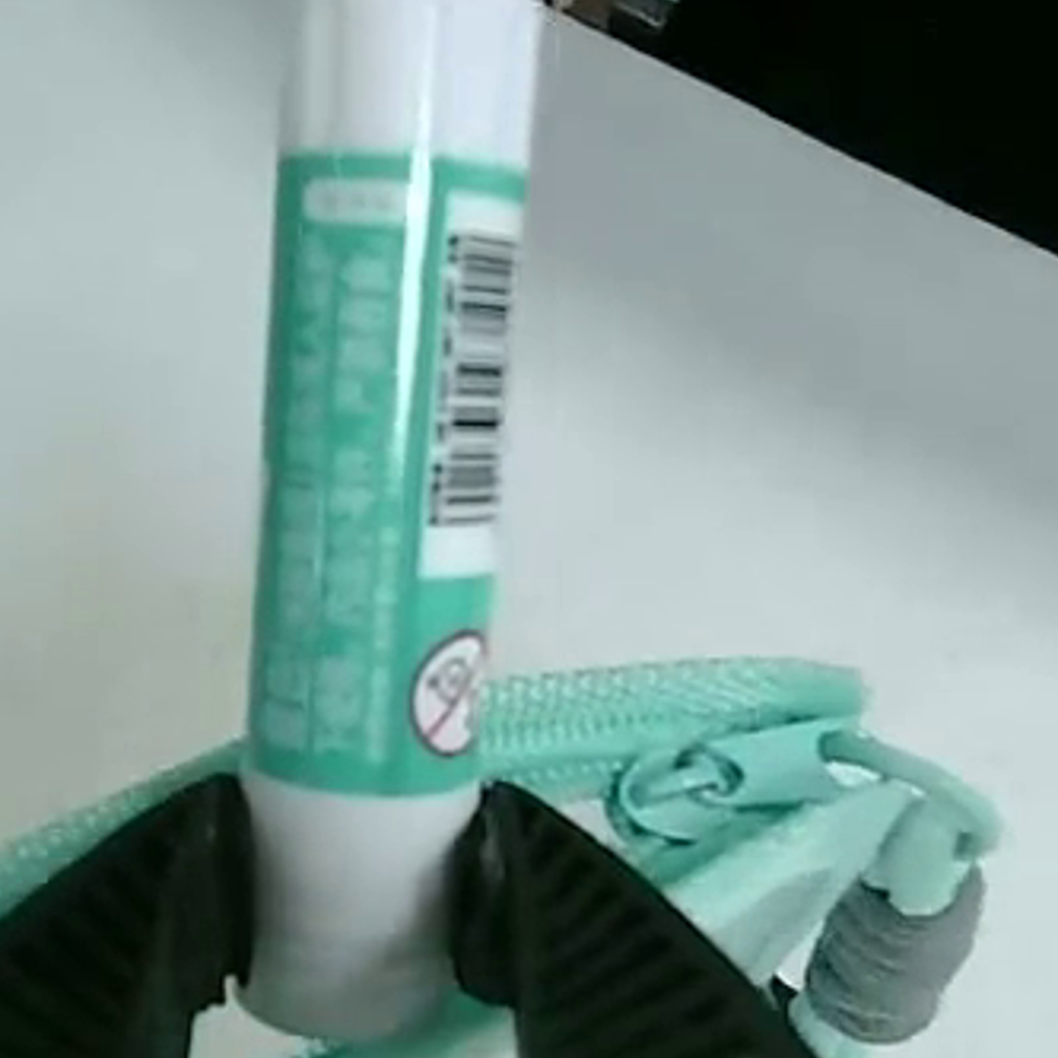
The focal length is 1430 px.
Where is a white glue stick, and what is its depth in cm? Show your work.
Location: (411, 87)
Opposite edges: (265, 494), (493, 512)
Size in the image = sqrt((493 - 265)**2 + (512 - 494)**2) = 229 px
Real size ~ 2.0 cm
Depth = focal length * real size / size in the image = 1430 * 2.0 / 229 = 12.5 cm
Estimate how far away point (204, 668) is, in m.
0.358
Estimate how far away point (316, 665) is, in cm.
12.5
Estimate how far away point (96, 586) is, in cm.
36.6
